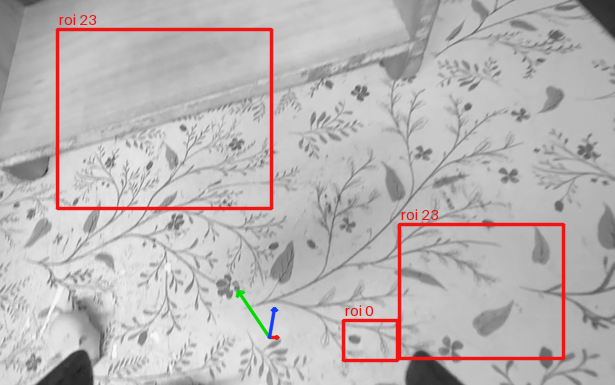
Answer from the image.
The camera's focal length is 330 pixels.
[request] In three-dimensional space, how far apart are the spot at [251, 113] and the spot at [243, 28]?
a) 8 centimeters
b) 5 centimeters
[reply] a) 8 centimeters
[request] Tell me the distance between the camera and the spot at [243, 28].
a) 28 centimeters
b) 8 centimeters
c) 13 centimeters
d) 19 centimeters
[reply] a) 28 centimeters
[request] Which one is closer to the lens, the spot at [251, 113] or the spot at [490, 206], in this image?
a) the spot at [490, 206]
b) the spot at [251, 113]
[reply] a) the spot at [490, 206]
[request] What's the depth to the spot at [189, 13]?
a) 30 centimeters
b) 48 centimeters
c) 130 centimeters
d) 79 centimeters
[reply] a) 30 centimeters
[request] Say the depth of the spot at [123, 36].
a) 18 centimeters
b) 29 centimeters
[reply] b) 29 centimeters
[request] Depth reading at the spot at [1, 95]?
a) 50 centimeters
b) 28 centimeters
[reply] b) 28 centimeters
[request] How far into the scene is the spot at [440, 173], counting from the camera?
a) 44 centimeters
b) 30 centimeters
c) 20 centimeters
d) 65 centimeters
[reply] b) 30 centimeters
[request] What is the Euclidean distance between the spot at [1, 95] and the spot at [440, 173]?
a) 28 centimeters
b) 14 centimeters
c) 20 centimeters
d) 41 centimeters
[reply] d) 41 centimeters
